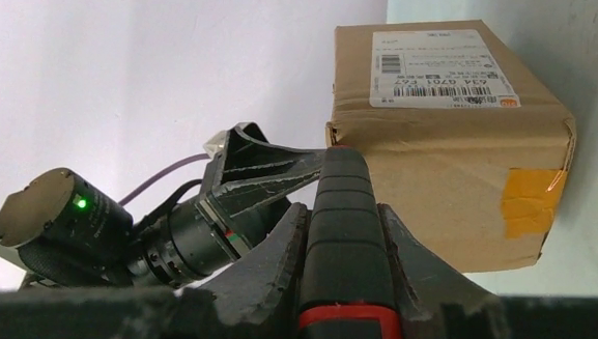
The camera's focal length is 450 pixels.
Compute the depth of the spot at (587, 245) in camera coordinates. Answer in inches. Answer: roughly 9.2 in
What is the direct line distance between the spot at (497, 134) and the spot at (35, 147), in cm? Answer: roughly 76.5 cm
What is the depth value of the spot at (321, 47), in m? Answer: roughly 0.815 m
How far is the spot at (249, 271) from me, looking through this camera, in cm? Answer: roughly 9.4 cm
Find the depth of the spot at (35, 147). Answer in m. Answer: roughly 0.769 m
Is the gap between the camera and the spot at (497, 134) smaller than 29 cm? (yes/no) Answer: yes
